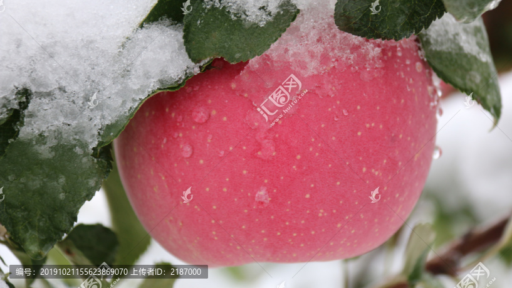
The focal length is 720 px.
1. From the camera, how far is the green leaf at (229, 26) in meters?
~0.175 m
2. Could you work out the distance between the red apple at (290, 155) and the green leaf at (229, 26) in meters?
~0.037 m
3. Need depth of the red apple from the camera. In meters, please.
~0.186 m
4. From the viewpoint of this shot, is the point at (163, 229) under 0.08 m away?
nope
5. Would the point at (187, 204) be more than 0.1 m from the camera in this shot?
yep
6. Looking at this photo, what's the depth of the point at (365, 223) in meters?
~0.199 m
